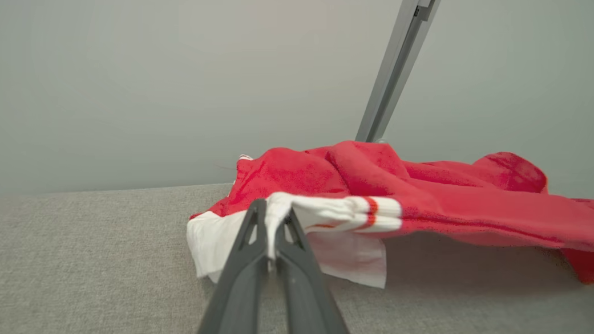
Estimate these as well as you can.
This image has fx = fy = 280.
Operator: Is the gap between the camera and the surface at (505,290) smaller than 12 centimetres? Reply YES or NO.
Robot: NO
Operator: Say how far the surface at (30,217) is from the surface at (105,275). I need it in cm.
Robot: 9.0 centimetres
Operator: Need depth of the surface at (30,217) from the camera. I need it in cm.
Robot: 18.8 centimetres
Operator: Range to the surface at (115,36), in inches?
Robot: 12.6 inches
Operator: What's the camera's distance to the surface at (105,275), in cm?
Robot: 16.0 centimetres
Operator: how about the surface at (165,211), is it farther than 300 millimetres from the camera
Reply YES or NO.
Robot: NO
